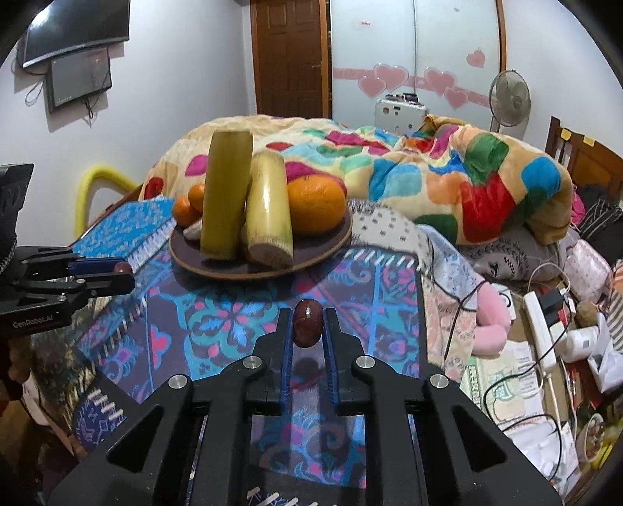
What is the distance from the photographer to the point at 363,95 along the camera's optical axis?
1592mm

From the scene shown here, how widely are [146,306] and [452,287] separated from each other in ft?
1.378

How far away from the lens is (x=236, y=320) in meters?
0.171

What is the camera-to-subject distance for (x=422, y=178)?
468mm

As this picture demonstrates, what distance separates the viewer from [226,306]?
0.181 meters

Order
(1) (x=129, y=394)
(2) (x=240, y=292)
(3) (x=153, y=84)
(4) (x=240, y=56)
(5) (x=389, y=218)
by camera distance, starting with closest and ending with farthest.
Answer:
(1) (x=129, y=394) → (2) (x=240, y=292) → (5) (x=389, y=218) → (3) (x=153, y=84) → (4) (x=240, y=56)

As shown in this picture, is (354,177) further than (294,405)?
Yes

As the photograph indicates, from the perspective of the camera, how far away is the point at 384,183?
1.615 ft

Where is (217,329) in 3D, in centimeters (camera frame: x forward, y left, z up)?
(16.4, 6.4, -5.2)

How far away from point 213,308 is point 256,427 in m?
0.100

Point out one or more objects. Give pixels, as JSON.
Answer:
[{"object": "power strip", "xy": [539, 331]}]

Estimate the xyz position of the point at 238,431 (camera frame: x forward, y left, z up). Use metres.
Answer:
(0.049, 0.017, -0.045)

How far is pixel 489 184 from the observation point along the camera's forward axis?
1.328ft

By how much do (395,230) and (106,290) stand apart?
274 mm

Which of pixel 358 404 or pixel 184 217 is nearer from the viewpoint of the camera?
pixel 358 404

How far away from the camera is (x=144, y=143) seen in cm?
119.7

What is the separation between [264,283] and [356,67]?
2.048 meters

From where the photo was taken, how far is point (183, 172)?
59.8 cm
